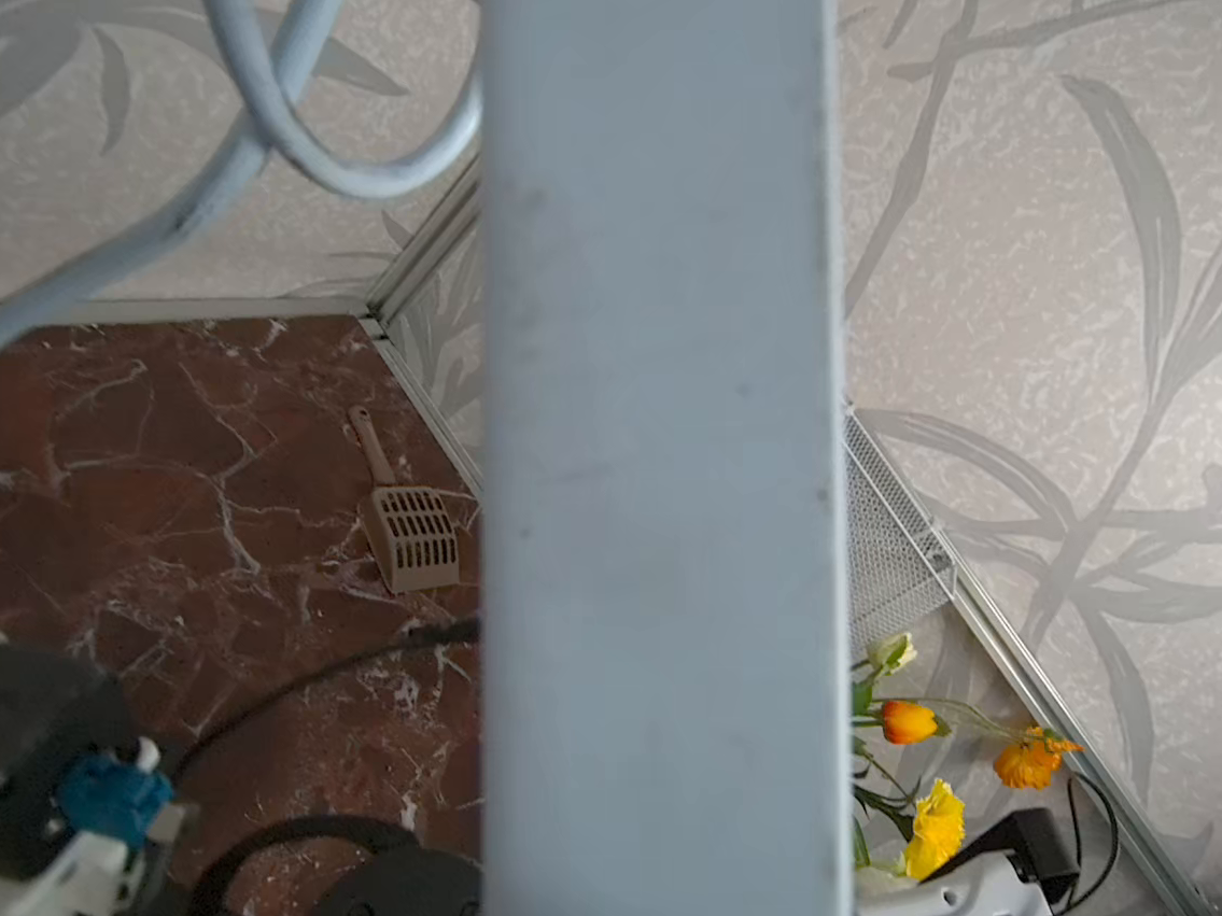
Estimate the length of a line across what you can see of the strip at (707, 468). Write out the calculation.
True span: about 2.9 cm
Endpoints: (485, 469), (843, 468)
Span in the image = sqrt((843 - 485)^2 + (469 - 468)^2) = 358 px
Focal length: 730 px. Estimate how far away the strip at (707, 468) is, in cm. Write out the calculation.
Distance = focal length * true span / span in the image = 730 * 2.9 / 358 = 5.9 cm
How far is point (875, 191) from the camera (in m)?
0.705
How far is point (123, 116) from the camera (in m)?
0.502
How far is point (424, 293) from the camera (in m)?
0.902
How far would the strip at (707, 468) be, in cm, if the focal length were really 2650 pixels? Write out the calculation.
Distance = focal length * true span / span in the image = 2650 * 2.9 / 358 = 21.5 cm
